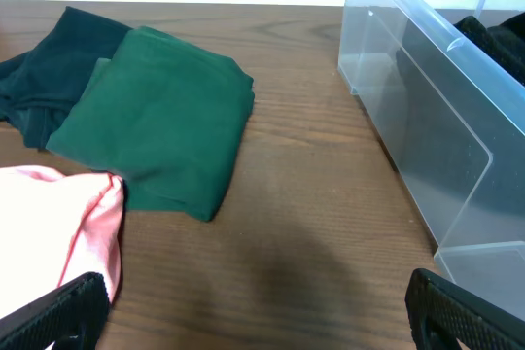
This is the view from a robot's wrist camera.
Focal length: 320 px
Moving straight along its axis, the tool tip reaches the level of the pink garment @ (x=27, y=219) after 97 millimetres.
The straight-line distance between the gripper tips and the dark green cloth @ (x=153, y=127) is 174 millimetres.
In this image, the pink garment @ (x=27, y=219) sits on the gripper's left.
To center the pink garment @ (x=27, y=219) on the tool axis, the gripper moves 142 millimetres to the left and 41 millimetres down.
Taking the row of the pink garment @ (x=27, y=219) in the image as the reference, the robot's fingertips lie below it.
